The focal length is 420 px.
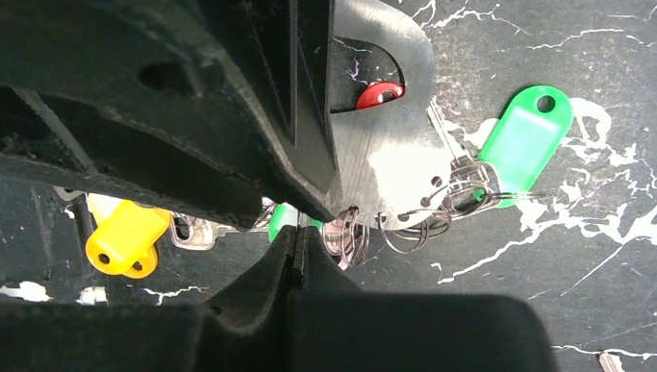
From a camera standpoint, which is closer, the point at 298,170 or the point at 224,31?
the point at 224,31

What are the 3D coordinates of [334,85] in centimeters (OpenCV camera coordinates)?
(0.2, -3.9, 15.9)

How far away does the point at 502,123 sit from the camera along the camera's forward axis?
15.7 cm

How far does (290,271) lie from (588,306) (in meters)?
0.144

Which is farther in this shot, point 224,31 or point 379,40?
point 379,40

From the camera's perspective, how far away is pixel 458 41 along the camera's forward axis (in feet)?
0.496

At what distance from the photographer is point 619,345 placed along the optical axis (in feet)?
0.589

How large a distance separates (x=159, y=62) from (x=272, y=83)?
0.107ft

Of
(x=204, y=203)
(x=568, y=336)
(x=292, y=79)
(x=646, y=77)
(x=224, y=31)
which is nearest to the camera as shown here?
(x=224, y=31)

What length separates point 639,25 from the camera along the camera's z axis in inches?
5.67

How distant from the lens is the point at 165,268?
19.1 cm

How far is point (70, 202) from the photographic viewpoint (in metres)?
0.190

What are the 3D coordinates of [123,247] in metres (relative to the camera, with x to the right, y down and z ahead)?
(-0.090, 0.027, 0.181)

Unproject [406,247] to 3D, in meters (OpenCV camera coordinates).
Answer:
(0.033, 0.026, 0.176)

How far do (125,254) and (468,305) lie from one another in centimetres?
18.0

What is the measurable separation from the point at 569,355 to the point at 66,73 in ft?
0.695

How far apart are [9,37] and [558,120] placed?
0.163 m

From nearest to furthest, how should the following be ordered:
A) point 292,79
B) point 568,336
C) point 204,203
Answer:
point 292,79, point 204,203, point 568,336

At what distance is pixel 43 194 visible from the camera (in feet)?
0.624

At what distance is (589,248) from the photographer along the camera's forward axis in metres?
0.168

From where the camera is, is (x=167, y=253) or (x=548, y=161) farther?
(x=167, y=253)

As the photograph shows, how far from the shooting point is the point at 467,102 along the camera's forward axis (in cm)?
15.7

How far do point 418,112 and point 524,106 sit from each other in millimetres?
39
